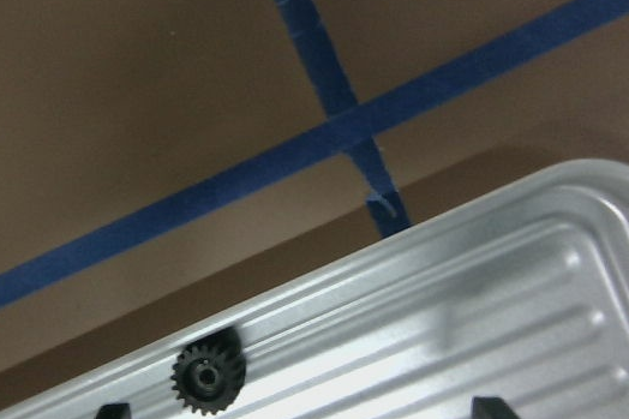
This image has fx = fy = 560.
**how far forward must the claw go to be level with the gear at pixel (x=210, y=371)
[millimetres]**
Approx. 9 millimetres.

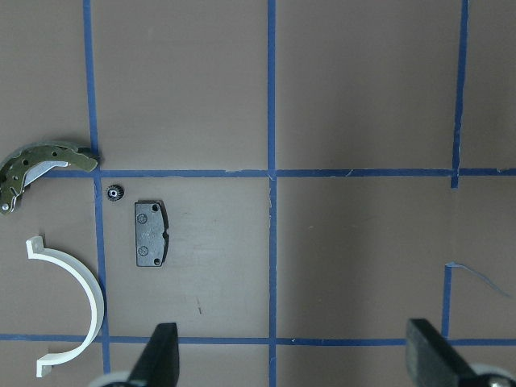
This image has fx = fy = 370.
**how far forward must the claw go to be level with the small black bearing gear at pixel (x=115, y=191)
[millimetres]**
Approx. 349 millimetres.

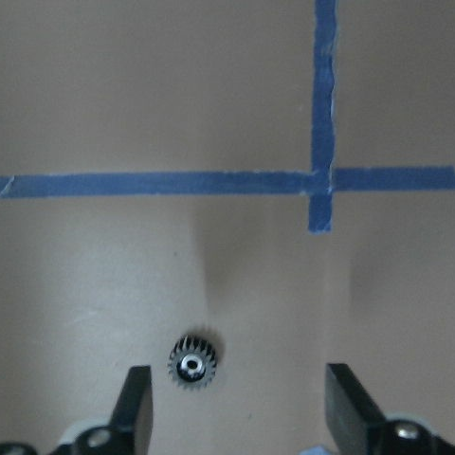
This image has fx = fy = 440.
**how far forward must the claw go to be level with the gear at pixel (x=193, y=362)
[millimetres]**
Approx. 41 millimetres.

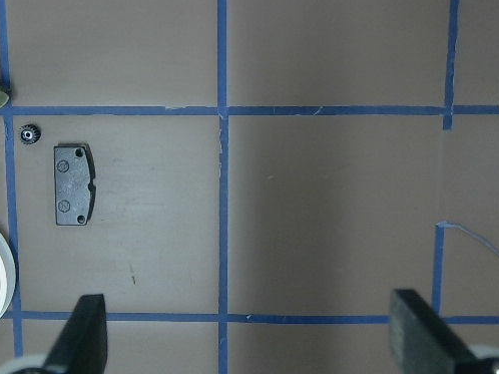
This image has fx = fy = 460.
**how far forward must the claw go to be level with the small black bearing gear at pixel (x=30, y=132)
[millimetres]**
Approx. 354 millimetres.

